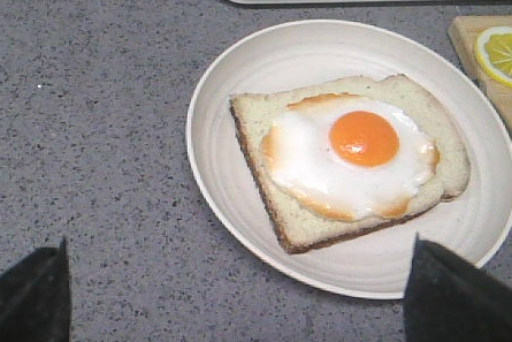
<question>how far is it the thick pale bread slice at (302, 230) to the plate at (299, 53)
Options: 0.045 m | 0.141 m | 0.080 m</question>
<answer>0.141 m</answer>
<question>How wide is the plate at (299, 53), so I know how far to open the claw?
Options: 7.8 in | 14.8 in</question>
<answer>7.8 in</answer>
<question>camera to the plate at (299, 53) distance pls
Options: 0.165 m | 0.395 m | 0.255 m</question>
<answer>0.395 m</answer>
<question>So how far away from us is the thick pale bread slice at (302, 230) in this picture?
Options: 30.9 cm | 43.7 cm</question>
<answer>30.9 cm</answer>
